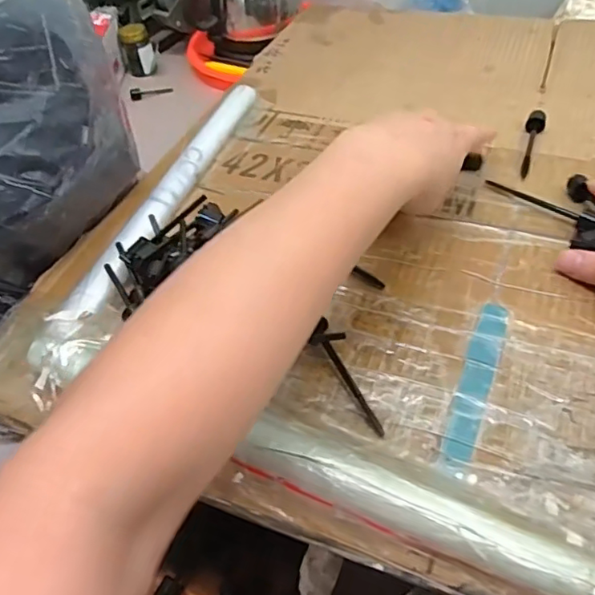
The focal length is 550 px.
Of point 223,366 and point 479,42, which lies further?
point 479,42

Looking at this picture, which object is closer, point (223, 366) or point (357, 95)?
point (223, 366)

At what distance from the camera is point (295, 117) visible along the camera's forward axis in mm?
504

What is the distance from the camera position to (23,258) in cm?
38.6

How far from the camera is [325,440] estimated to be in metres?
0.268

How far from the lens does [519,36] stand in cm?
58.4

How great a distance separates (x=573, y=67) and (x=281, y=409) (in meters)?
0.462

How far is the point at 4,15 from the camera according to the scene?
0.413 metres

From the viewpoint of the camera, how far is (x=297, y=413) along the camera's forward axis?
289 mm

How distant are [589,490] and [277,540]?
19.8cm

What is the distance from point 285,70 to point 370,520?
1.548 ft

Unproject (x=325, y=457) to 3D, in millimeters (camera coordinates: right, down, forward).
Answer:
(13, 74, 256)

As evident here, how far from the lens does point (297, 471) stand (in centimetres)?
25.7

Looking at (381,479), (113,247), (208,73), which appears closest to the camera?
(381,479)

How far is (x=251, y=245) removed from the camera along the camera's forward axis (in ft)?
0.733

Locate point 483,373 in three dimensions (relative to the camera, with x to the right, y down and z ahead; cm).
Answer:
(10.1, 4.1, 29.9)

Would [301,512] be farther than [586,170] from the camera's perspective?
No

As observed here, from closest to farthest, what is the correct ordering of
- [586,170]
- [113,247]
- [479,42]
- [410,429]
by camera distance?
[410,429] → [113,247] → [586,170] → [479,42]

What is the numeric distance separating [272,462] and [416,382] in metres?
0.091

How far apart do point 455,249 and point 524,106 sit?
8.33 inches

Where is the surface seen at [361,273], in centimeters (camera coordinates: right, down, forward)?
(4.1, -1.5, 35.2)

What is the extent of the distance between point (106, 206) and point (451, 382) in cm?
28.7

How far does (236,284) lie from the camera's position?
0.210 metres
